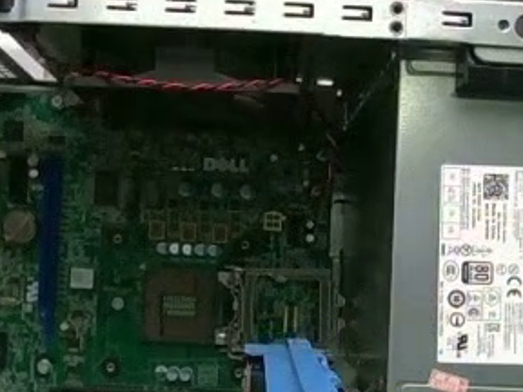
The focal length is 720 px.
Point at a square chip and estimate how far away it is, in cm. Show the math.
Pixel: (177, 293)
Edges: (178, 342), (181, 270)
Size in pixels = sqrt((181 - 178)**2 + (342 - 270)**2) = 72 px
True size ~ 4.2 cm
Distance = focal length * true size / size in pixels = 720 * 4.2 / 72 = 42.0 cm
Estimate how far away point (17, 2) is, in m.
0.266
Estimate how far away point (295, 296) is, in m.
0.417
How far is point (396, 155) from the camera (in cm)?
28.3
